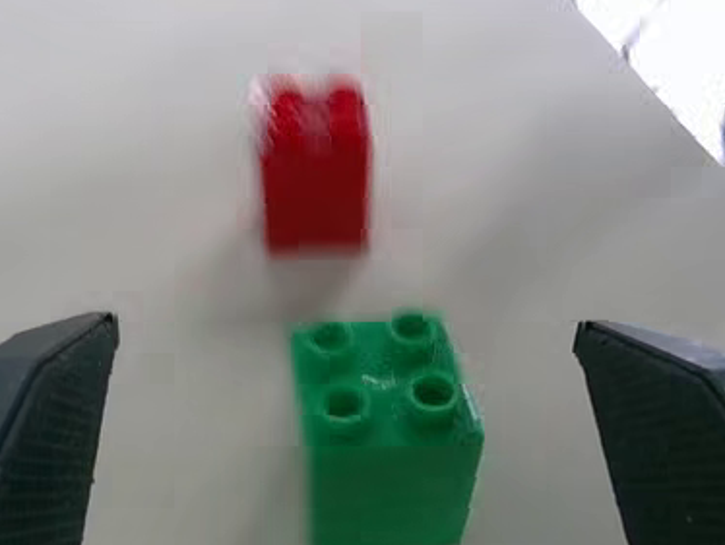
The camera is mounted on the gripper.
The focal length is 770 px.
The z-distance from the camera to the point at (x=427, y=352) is 14.7 cm.
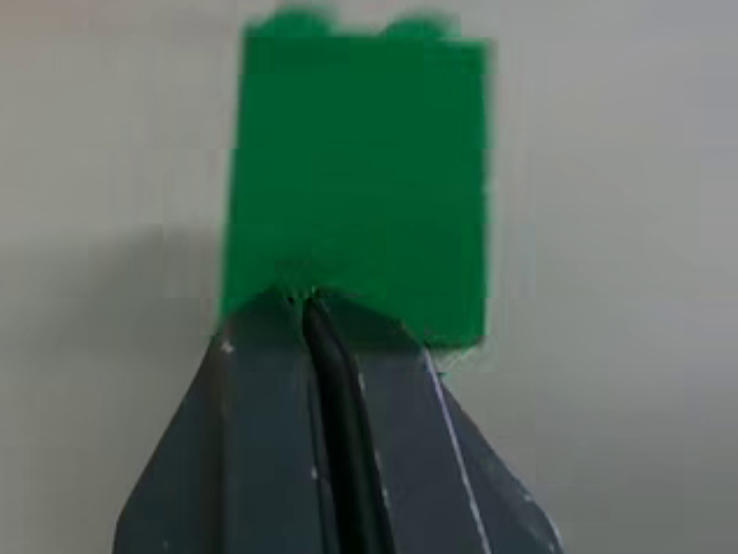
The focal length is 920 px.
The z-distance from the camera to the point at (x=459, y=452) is 6.9 cm.
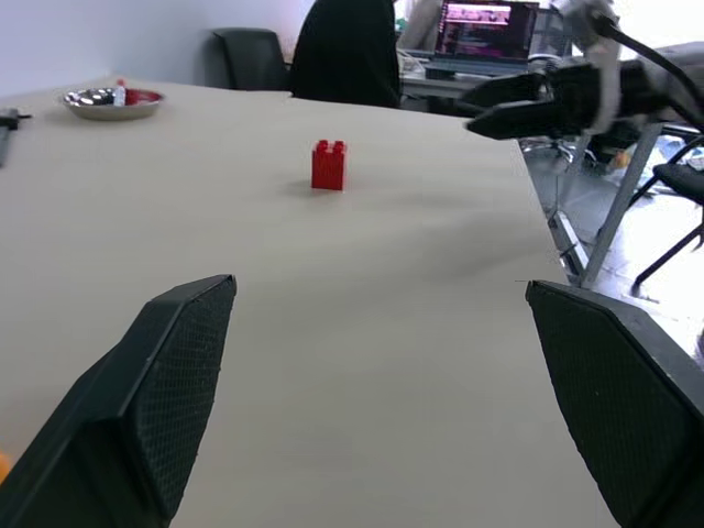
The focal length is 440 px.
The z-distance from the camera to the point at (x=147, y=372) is 6.2 cm.
